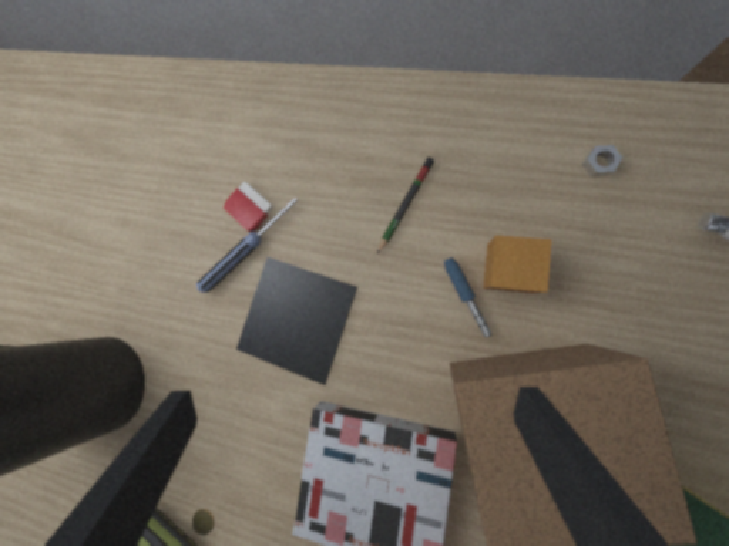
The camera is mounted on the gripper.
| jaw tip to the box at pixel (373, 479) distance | 17.2 cm |
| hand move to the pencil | 4.0 cm to the right, 2.3 cm up, 18.8 cm forward |
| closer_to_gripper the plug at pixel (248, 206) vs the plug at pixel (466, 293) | The plug at pixel (466, 293) |
